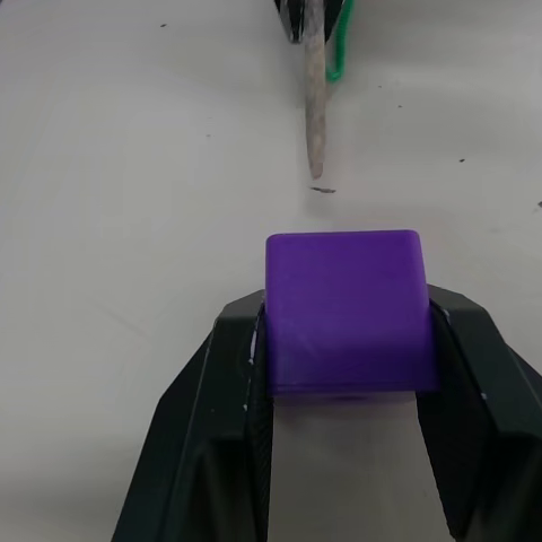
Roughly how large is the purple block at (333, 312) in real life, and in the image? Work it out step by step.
True size ≈ 2.8 cm
Edges: (265, 315), (428, 310)
Size in the image = √((428 − 265)² + (315 − 310)²) = 163 px
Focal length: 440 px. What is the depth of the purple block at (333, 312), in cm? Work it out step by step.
Depth = focal length × true size ÷ size in the image = 440 × 2.8 ÷ 163 = 7.6 cm
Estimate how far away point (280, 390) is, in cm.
7.3
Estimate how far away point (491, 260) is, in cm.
10.7
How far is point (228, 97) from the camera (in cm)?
12.1
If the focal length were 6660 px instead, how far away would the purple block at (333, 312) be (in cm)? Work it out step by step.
Depth = focal length × true size ÷ size in the image = 6660 × 2.8 ÷ 163 = 114.4 cm
